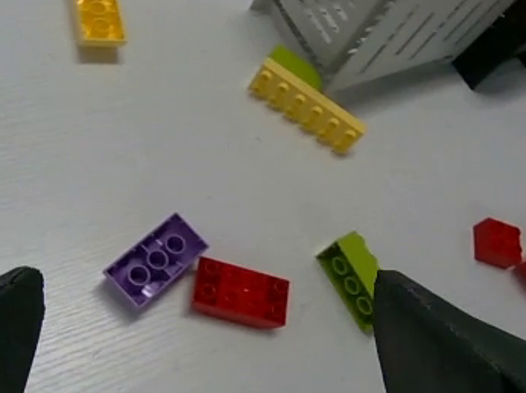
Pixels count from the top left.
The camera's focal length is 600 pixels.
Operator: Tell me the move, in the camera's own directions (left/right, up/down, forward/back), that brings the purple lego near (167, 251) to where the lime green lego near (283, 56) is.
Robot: right: 8.1 cm / up: 14.6 cm / forward: 9.2 cm
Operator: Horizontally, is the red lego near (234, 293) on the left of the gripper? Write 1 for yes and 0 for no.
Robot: 0
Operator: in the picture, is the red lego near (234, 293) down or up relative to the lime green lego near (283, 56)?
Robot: down
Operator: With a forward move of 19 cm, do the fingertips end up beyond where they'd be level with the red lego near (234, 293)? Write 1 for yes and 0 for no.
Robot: 1
